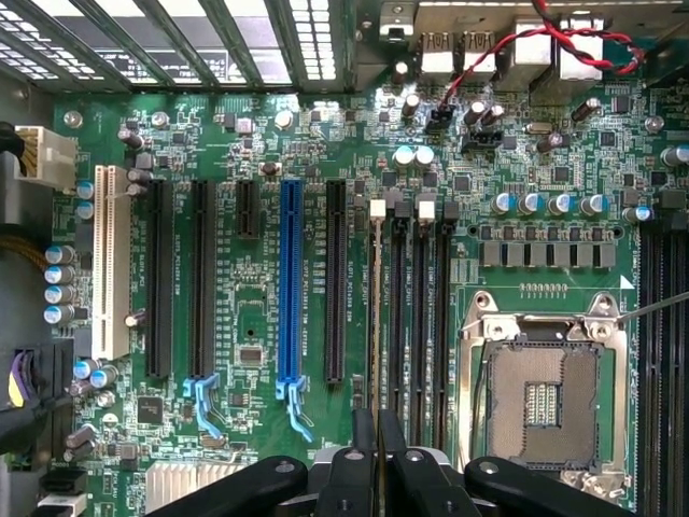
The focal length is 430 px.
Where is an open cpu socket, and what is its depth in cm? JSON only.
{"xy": [544, 394], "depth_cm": 19.4}
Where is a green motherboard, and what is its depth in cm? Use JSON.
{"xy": [249, 151], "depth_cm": 19.9}
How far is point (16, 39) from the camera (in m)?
0.154
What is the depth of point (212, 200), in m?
0.197
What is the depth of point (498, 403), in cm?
19.4
